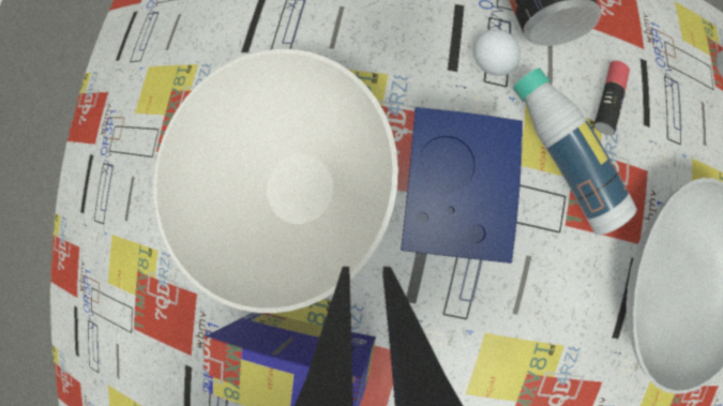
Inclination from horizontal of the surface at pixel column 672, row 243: 4°
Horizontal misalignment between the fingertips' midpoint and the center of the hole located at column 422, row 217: 0.034 metres
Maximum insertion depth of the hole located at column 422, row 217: 0.008 metres
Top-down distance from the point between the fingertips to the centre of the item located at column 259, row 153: 0.090 metres
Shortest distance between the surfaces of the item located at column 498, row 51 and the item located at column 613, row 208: 0.012 metres
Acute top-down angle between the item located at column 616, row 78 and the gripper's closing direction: 64°
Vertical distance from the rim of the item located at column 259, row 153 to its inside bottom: 0.083 metres
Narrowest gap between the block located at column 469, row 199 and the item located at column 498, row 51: 0.055 metres
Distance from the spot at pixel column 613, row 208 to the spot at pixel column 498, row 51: 0.146 metres
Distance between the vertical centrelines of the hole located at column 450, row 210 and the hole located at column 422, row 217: 0.018 metres
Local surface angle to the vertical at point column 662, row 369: 39°
